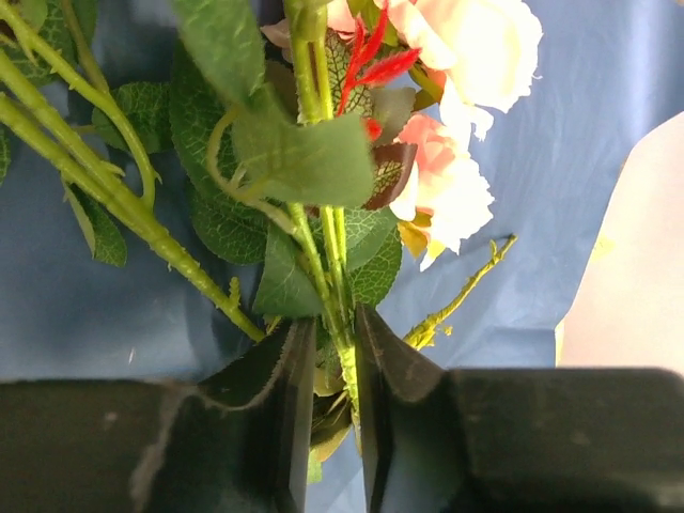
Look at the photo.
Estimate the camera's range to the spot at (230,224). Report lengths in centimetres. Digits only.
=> 13.2
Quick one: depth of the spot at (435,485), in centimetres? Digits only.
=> 3.9
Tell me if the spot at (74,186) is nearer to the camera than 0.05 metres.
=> No.
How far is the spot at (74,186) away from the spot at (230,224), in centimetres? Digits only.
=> 4.3
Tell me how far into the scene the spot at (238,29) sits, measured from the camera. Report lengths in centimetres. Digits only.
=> 8.7
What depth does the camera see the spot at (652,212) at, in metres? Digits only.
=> 0.485
